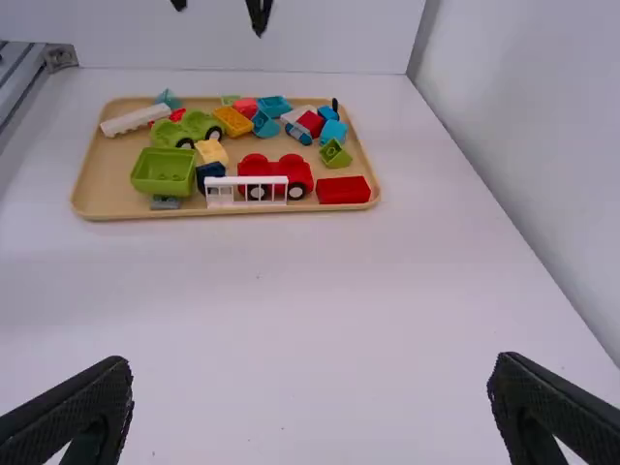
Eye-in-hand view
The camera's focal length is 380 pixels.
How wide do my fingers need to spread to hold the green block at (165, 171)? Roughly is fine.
~71 millimeters
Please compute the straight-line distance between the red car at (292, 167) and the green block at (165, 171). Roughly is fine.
~156 millimeters
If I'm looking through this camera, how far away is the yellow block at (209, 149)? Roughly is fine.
~508 millimeters
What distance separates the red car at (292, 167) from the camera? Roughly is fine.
~491 millimeters
